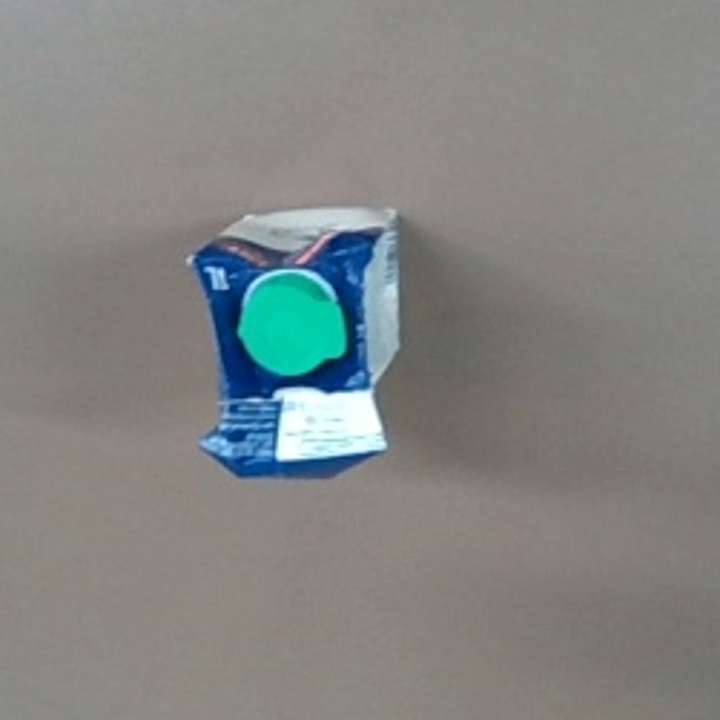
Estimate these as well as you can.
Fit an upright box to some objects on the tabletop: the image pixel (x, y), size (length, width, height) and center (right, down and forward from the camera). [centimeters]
blue milk carton: [302, 302], [8.2, 6.4, 20.4], [-1.6, -1.9, 45.3] cm

